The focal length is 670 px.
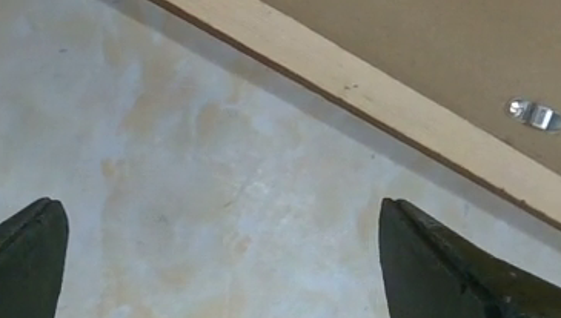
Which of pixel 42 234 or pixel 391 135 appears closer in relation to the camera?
pixel 42 234

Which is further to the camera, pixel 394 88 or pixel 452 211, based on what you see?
pixel 452 211

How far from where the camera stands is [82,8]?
0.204m

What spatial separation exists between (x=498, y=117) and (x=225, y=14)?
10.8cm

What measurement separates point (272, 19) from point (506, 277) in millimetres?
123

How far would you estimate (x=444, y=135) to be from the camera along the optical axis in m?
0.228

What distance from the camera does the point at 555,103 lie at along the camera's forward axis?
24.9cm

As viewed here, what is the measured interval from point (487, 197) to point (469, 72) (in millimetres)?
51

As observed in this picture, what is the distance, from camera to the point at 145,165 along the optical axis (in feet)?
0.717

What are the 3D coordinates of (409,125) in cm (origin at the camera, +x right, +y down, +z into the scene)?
(4.2, -1.1, 22.4)

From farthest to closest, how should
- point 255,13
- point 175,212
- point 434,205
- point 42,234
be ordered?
point 434,205
point 175,212
point 255,13
point 42,234

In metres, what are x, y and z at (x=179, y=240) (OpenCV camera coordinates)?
(-0.035, 0.028, 0.226)

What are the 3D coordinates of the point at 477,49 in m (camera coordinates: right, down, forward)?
(0.068, -0.038, 0.237)

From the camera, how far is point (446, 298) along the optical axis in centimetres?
11.0

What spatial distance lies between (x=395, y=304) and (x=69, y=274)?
121mm

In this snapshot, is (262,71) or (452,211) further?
(452,211)

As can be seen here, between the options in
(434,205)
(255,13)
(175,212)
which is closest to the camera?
(255,13)

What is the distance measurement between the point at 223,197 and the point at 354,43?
6.8cm

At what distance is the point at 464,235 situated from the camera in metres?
0.259

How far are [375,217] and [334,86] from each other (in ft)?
0.191

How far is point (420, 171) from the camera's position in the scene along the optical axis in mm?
249

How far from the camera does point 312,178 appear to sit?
23.7 centimetres

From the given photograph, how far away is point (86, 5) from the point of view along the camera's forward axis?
8.06 inches
